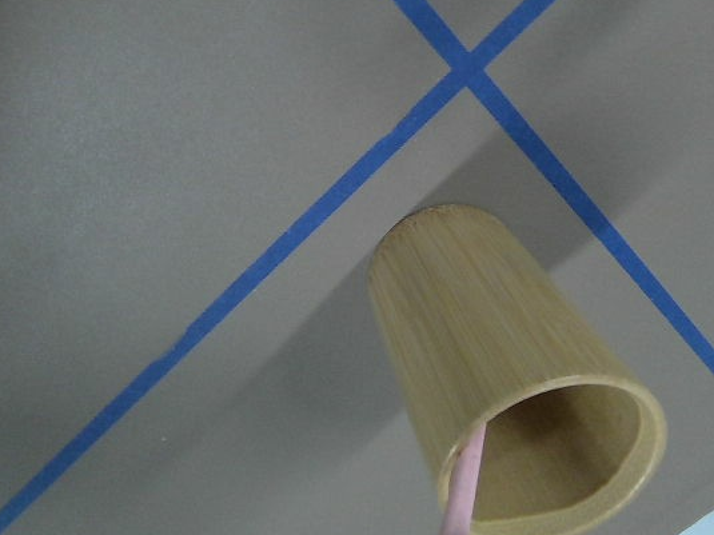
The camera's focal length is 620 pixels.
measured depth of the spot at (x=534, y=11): 0.254 m.
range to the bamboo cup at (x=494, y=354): 0.201 m.
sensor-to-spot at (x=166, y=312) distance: 0.295 m.
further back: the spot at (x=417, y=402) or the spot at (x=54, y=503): The spot at (x=54, y=503).
